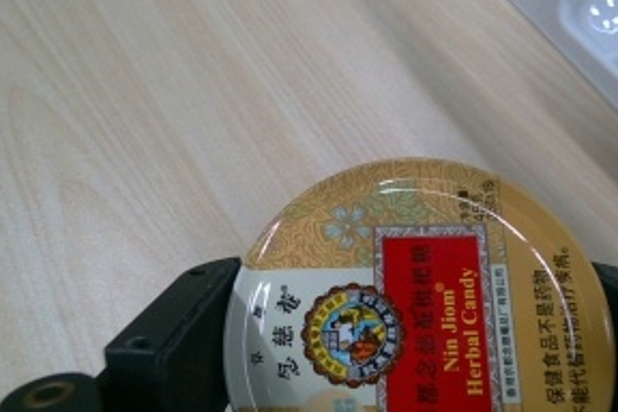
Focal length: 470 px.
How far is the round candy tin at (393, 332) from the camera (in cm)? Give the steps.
Physical span ≈ 6.3 cm
Endpoints: (228, 332), (608, 332)
Apparent span = 608 - 228 = 380 px
Depth = focal length * physical span / apparent span = 470 * 6.3 / 380 = 7.8 cm
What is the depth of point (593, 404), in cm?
7.4
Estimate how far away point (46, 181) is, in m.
0.148
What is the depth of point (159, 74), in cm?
15.9
